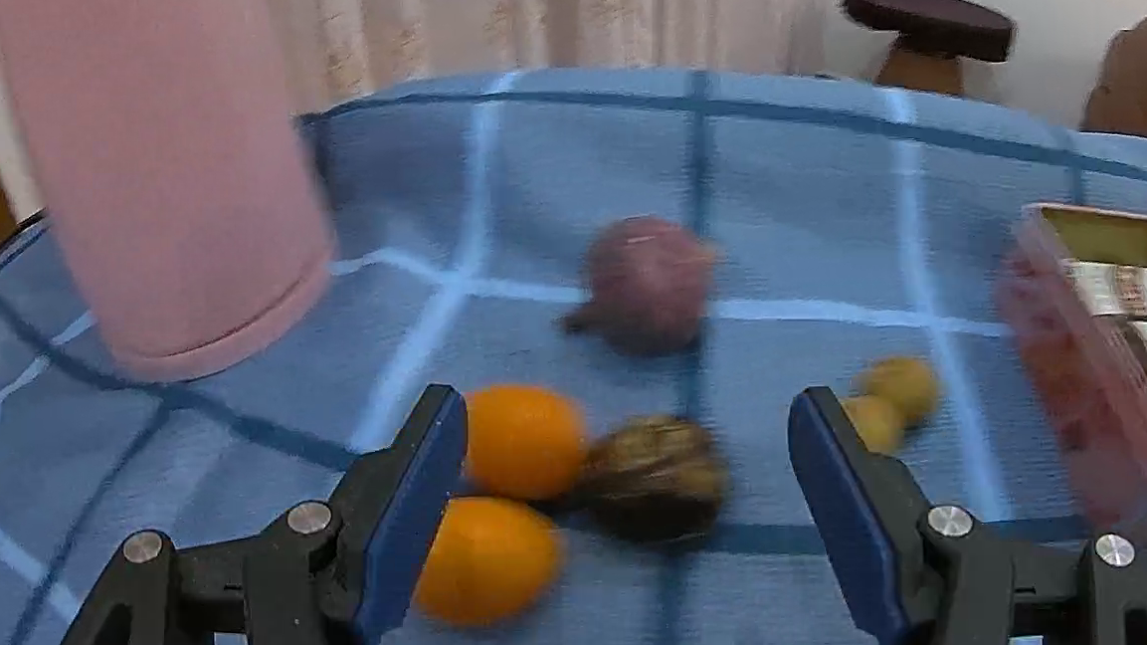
**Scanning this photo from bottom to top, which do you reach first, the purple round fruit near (648,283) or the tall pink cylinder near (149,110)?**
the purple round fruit

**Poking the tall pink cylinder near (149,110) so it moves toward the image's vertical centre line: right or left side?**
left

**Is the tall pink cylinder near (149,110) neither left of the centre nor in the exact middle of the photo?**
no

**Suppose the picture is drawn on a screen starting at its top row. Which shows up first, the tall pink cylinder near (149,110) or the dark brown striped fruit near (660,471)?**
the tall pink cylinder

